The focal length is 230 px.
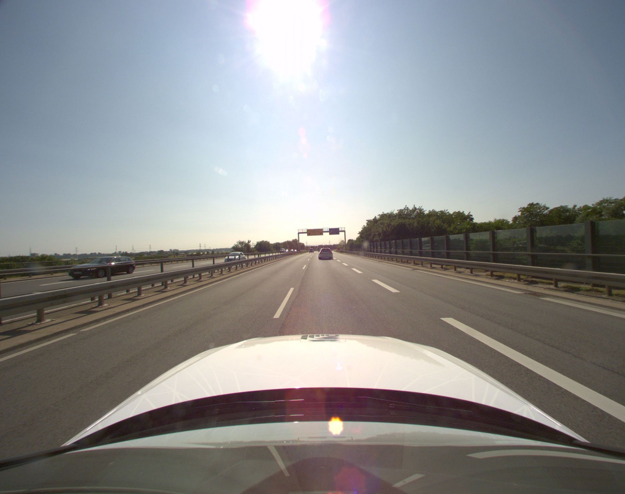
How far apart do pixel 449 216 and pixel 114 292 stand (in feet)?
248

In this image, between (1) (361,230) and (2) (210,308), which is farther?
(1) (361,230)

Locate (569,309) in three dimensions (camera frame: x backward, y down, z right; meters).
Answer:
(-5.36, 1.44, 5.78)

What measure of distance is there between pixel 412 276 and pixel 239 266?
1362cm

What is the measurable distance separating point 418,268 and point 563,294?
9.48 m

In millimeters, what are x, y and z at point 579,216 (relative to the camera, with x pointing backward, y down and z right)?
(-58734, -7070, 66022)

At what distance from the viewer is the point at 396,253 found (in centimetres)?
2541

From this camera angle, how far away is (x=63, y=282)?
14.5 m

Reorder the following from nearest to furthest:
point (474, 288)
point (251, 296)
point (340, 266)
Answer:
point (251, 296), point (474, 288), point (340, 266)

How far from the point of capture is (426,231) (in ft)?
188

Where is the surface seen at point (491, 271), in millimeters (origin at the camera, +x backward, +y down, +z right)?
(-10113, 1085, 7556)

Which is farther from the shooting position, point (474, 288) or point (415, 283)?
point (415, 283)

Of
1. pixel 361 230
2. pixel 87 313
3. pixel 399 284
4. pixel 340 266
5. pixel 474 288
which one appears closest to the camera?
pixel 87 313

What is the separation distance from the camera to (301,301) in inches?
264

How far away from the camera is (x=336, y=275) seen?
13.2 metres

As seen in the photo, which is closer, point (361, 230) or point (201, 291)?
point (201, 291)

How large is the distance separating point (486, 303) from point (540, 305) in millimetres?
1193

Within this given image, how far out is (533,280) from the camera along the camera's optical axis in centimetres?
837

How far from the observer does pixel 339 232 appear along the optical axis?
7608 cm

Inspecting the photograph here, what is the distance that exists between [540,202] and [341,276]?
77.2 metres

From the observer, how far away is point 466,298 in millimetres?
6620

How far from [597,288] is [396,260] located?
15.6m

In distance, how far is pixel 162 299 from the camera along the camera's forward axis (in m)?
7.24
